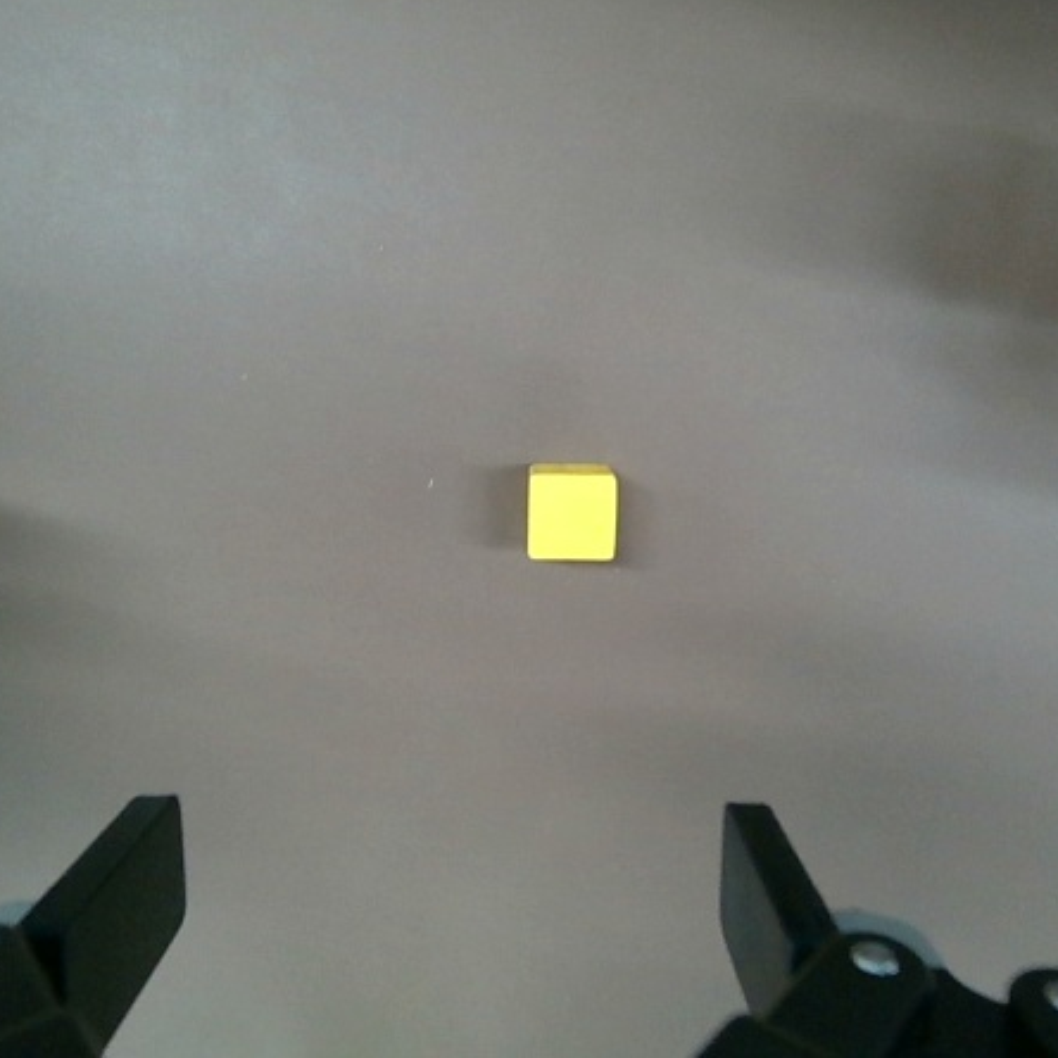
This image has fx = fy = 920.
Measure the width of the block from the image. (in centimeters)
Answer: 5.2cm
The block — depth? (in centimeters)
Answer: 51.9cm
